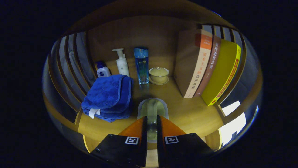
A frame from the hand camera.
- From where this photo was taken, how far away is the wooden bench located at <186, 112>?
- That's 22.5 centimeters.
- how about the folded blue towel located at <109, 96>, is it farther than 30 centimeters from the camera
- no
- Which is more close to camera, the white pump bottle located at <122, 62> or the saucer located at <159, 83>?
- I'd say the white pump bottle.
- Depth order question: does pixel <206, 64> come after the dark blue cap located at <100, 64> going away from the camera?
- no
- Do you think pixel <183, 48> or pixel <104, 64> is closer to the camera?
- I'd say pixel <183, 48>.
- What's the camera's distance to pixel <215, 84>?
- Estimated at 18.9 centimeters.
- Find the distance between pixel <112, 44> and the camera.
- The camera is 24.7 centimeters from pixel <112, 44>.
- Is it more than 40 centimeters from the camera to pixel <143, 62>?
- no
